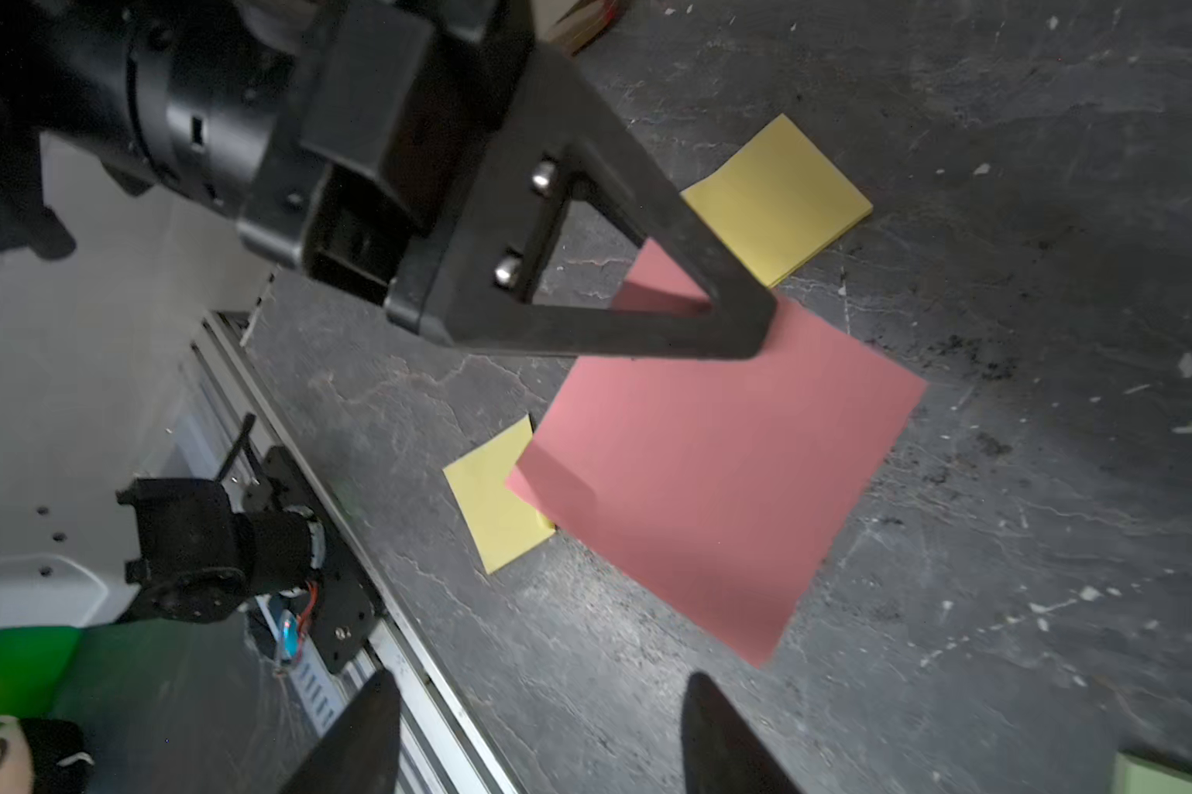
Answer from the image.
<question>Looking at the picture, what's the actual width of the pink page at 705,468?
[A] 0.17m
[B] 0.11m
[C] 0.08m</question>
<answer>C</answer>
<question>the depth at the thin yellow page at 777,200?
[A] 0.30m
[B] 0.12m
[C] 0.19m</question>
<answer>A</answer>
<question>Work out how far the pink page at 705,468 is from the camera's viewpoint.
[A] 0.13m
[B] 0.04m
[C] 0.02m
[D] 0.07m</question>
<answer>A</answer>
